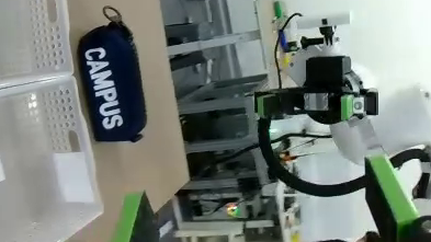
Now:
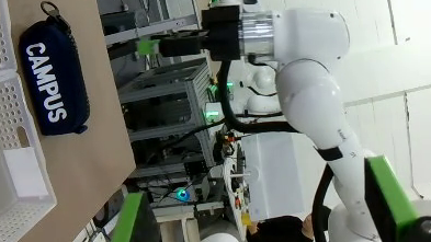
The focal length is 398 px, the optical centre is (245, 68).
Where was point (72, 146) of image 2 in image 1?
[126, 154]
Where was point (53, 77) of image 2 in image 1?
[111, 83]
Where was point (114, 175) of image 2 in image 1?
[166, 186]
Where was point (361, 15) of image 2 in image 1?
[425, 40]
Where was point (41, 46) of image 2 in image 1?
[100, 51]
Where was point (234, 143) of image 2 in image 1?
[289, 163]
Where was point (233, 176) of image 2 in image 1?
[285, 196]
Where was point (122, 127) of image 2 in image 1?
[178, 138]
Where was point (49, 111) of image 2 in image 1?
[105, 117]
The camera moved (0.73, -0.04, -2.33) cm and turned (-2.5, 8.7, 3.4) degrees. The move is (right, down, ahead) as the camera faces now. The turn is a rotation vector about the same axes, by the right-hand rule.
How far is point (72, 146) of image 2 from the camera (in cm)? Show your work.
Same point in image 1: (126, 154)
Lens distortion: too large to triangulate
Depth by eye ≈ 75.6 cm
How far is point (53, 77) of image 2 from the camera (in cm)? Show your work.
Same point in image 1: (111, 83)
Lens distortion: too large to triangulate
Depth by eye ≈ 65.3 cm
